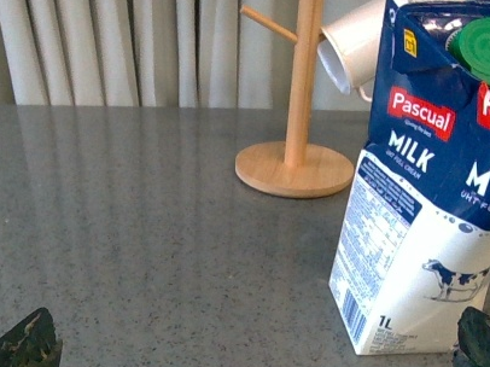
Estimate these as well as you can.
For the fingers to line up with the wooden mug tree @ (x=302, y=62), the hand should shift nine centimetres to the right.
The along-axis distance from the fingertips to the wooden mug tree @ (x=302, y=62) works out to forty centimetres.
